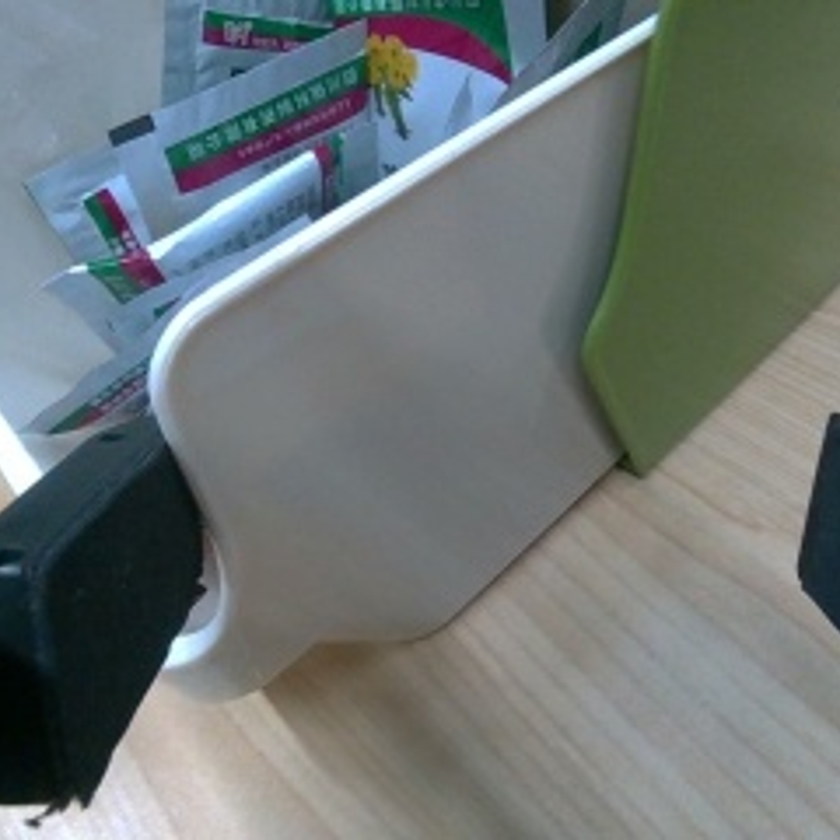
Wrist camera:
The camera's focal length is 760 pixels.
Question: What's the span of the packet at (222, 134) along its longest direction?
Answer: 61 mm, roughly.

